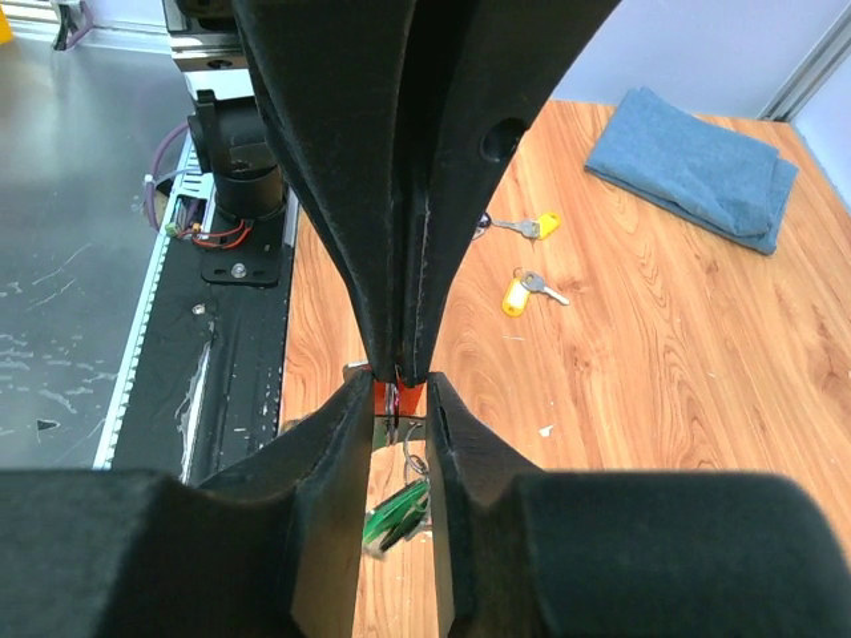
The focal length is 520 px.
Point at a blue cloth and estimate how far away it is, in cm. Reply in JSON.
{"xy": [710, 173], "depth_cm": 65.2}
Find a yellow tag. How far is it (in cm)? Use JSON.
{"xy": [515, 299], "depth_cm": 51.9}
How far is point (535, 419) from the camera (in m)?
0.455
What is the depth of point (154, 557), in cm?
3.4
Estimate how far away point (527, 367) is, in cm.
48.2
